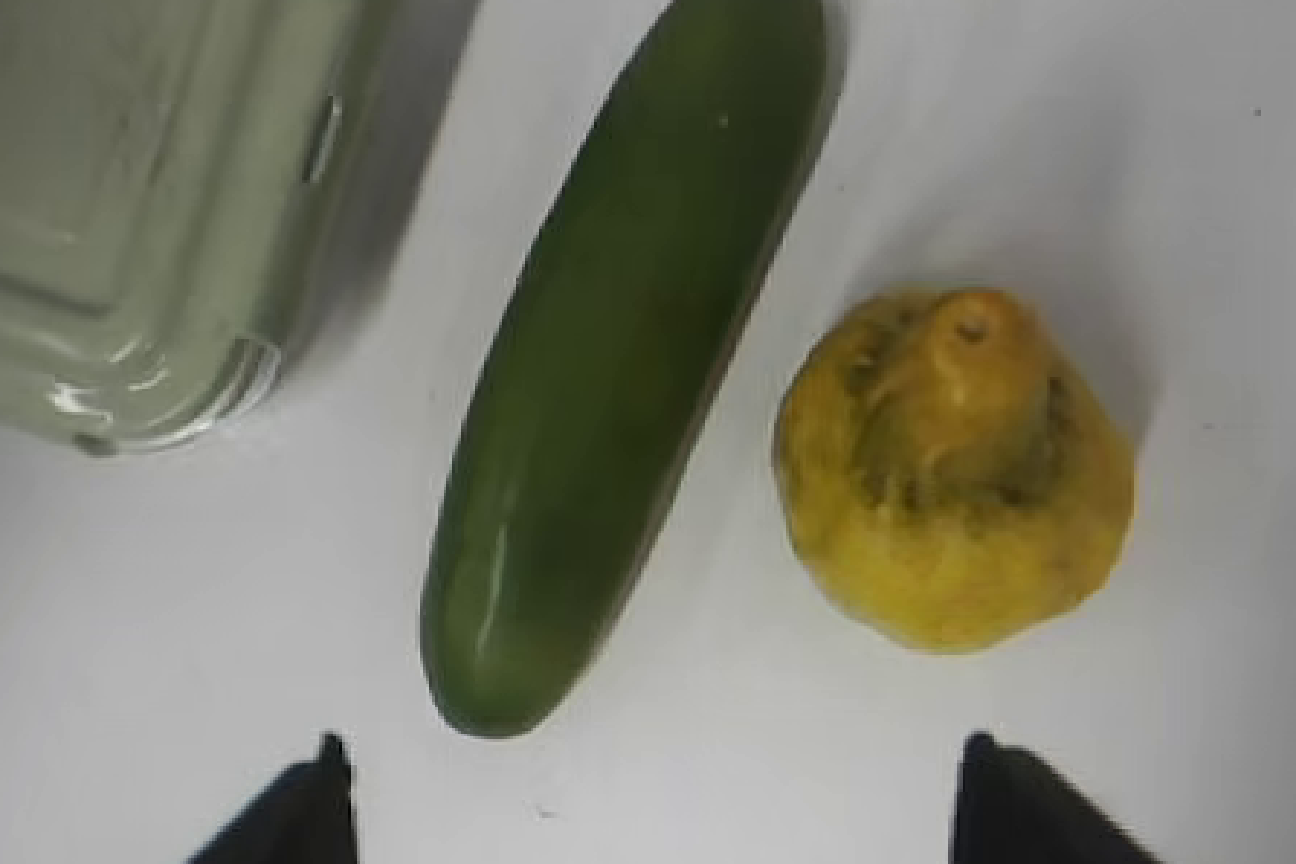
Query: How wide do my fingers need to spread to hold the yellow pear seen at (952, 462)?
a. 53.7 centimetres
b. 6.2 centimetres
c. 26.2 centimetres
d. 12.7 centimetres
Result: b
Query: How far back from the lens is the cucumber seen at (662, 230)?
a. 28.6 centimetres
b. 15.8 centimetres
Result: a
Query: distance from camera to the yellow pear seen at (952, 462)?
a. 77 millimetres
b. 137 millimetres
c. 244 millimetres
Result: c
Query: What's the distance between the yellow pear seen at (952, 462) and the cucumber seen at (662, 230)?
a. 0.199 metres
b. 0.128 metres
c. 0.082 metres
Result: c
